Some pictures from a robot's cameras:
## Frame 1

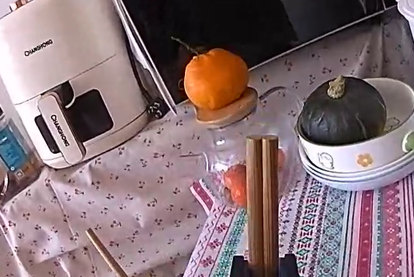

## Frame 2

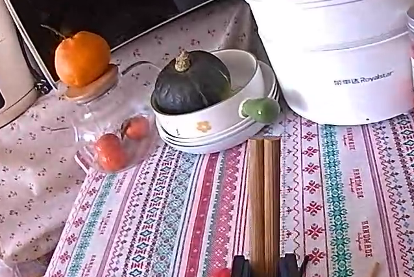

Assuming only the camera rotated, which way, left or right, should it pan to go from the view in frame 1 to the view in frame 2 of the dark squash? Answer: right
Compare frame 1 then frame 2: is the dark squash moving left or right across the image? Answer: left
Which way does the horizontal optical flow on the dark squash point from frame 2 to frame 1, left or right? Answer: right
